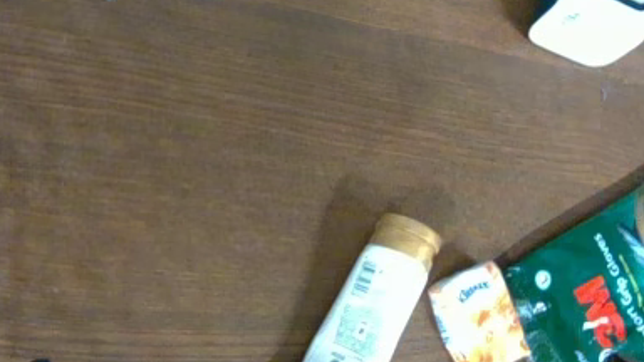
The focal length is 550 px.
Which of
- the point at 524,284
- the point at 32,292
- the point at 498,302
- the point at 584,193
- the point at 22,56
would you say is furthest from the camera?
the point at 584,193

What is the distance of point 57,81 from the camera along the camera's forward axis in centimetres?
36.6

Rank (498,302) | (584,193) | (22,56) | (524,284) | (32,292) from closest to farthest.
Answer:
1. (32,292)
2. (22,56)
3. (498,302)
4. (524,284)
5. (584,193)

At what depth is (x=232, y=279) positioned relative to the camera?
37.5 cm

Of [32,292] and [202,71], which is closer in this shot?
[32,292]

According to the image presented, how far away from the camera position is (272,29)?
41.8 centimetres

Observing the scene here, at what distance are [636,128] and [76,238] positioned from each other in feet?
1.603

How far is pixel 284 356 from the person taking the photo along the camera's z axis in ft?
1.228

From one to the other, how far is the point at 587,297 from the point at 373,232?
191 mm

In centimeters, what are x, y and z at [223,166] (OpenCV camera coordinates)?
(-6.9, -1.0, 38.7)

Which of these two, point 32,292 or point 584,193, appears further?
point 584,193

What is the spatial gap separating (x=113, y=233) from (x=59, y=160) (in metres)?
0.059

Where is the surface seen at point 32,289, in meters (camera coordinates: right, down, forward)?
(-0.180, 0.067, 0.338)

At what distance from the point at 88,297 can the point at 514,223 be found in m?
0.327

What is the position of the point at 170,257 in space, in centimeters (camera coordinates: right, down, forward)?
(-10.2, 5.1, 36.6)

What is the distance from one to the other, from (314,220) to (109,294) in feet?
0.481

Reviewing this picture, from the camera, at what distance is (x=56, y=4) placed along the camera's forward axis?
1.231ft

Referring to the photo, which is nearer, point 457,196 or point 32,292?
point 32,292

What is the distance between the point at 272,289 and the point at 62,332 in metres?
0.135

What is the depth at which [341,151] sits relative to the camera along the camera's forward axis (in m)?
0.416

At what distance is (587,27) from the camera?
0.452 m

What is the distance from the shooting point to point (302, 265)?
39.0cm

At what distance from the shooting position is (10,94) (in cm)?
35.6
